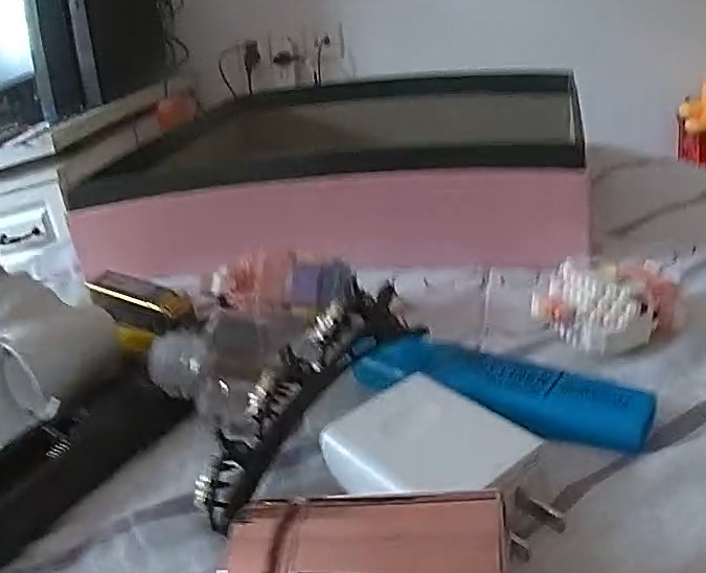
Question: In this picture, how far from the camera is point 696,135?
Answer: 42.4in

Question: Estimate the distance that separates point 303,506 and point 462,476.
Answer: 1.8in

Question: From where the camera is, is point 566,295 the more distant one compared to point 355,477?
Answer: yep

Question: From the viewpoint of this shot, is point 303,506 under 9.4in away?
Answer: yep

Question: For point 408,222 and point 249,386, whose distance to the camera is larger?
Answer: point 408,222

